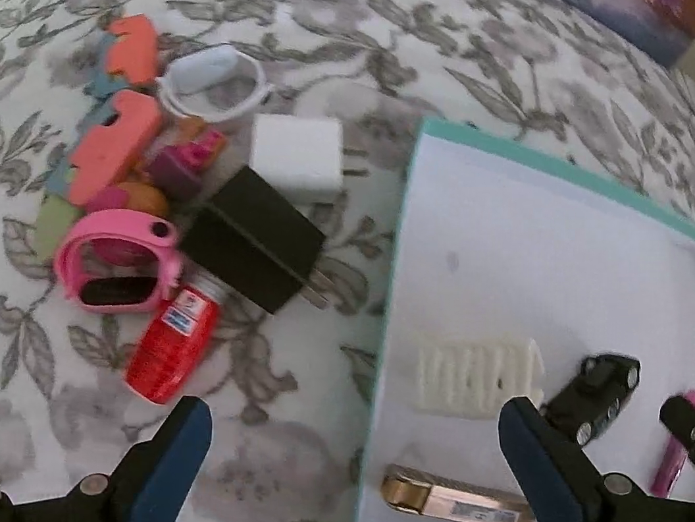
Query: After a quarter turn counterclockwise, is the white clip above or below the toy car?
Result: Below.
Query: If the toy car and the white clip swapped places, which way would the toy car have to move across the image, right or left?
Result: Left.
